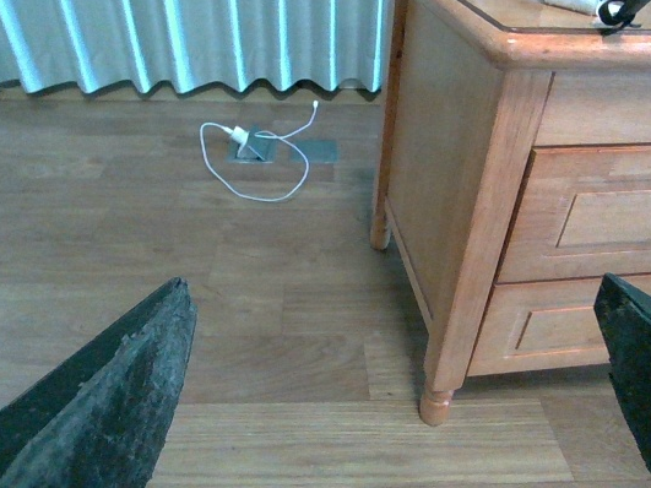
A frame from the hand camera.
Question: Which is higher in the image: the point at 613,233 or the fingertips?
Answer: the point at 613,233

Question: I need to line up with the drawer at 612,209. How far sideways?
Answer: 24.2 centimetres to the right

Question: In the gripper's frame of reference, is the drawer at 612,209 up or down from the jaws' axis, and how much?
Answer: 16.1 centimetres down

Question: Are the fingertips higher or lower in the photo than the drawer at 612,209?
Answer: lower

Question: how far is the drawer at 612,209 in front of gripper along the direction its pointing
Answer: 30.5 centimetres

